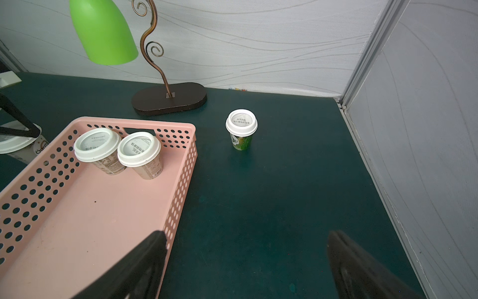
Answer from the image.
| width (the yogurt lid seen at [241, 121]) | 7.0 centimeters |
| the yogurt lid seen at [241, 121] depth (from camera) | 38.5 centimeters |
